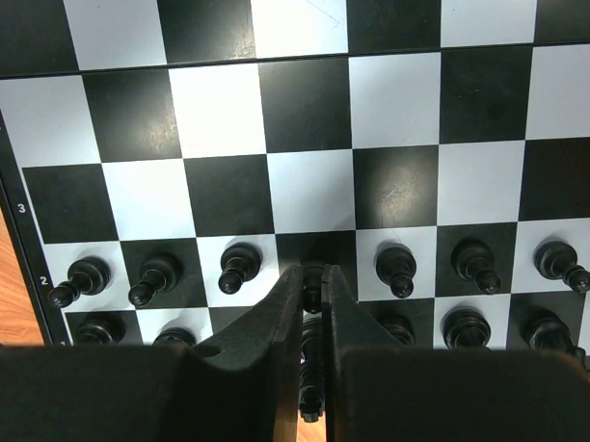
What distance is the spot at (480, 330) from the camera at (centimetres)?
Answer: About 16.2cm.
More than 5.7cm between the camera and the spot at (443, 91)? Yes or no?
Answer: Yes
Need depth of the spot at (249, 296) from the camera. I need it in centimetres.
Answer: Looks like 17.3cm.
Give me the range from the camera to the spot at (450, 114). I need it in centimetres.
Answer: Depth: 14.3cm.
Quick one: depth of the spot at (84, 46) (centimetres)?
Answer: Around 14.9cm.
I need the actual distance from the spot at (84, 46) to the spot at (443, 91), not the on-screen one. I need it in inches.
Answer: Roughly 4.9in in a straight line.
